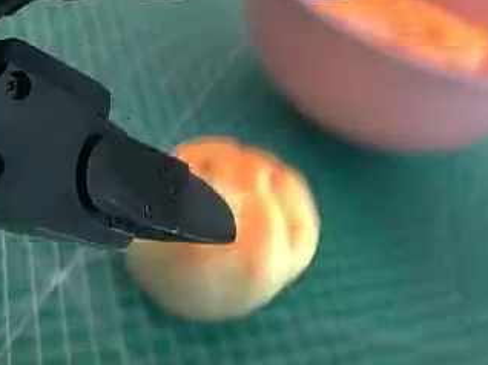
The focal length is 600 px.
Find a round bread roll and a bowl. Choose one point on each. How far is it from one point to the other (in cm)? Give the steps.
Round bread roll: pixel (197, 279), depth ~ 21.3 cm
Bowl: pixel (367, 91), depth ~ 27.3 cm
Difference in the image plane ~ 9.9 cm
Depth difference = 27.3 - 21.3 = 6.0 cm
Distance = sqrt(difference in the image plane**2 + depth difference**2) = sqrt(9.9**2 + 6.0**2) = 11.6 cm
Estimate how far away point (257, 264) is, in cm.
21.4
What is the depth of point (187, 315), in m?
0.226
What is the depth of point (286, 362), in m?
0.233
